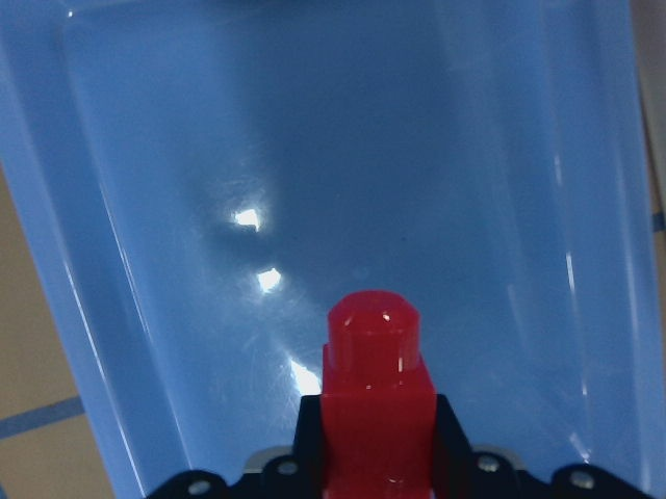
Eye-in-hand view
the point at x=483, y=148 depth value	9.0 inches.
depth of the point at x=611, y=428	10.0 inches.
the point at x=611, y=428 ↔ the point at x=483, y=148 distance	6.4 inches.
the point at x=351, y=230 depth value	9.1 inches.
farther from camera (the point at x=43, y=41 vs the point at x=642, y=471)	The point at x=642, y=471.
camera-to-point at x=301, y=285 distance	9.3 inches.
